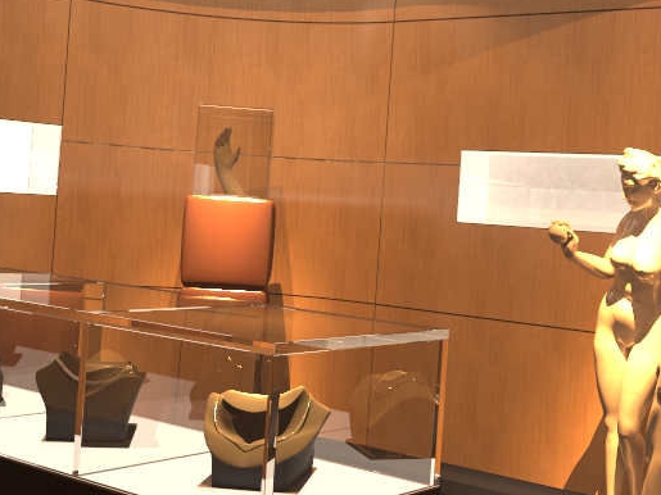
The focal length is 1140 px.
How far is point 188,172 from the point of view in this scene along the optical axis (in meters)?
7.01

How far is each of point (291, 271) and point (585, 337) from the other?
197 centimetres

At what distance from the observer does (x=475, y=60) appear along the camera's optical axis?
6.26 meters

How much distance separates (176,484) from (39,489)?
1.50 feet

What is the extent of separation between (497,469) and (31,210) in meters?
2.98

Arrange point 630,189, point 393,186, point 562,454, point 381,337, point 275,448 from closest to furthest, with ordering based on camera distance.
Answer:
1. point 275,448
2. point 381,337
3. point 630,189
4. point 562,454
5. point 393,186

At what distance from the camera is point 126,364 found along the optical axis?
2544mm

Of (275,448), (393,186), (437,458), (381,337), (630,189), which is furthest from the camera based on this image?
(393,186)

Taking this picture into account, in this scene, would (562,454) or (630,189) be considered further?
(562,454)

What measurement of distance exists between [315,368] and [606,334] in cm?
301

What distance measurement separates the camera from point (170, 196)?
7.00 m

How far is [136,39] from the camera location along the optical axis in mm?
6888

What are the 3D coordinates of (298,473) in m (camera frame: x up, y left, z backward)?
(-0.46, 0.06, -2.34)

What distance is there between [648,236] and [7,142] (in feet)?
11.9

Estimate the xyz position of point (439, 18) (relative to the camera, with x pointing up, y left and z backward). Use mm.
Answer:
(1309, -621, -6429)

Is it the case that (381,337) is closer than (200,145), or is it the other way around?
(381,337)

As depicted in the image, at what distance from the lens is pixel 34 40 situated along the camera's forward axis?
6555 mm

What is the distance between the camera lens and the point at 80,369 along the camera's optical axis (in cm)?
265

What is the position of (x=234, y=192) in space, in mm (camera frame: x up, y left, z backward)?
(297, 517, -6230)

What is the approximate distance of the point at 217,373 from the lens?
2360 millimetres

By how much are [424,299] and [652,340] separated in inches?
70.1

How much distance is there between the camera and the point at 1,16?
21.1 ft

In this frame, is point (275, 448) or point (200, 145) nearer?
point (275, 448)
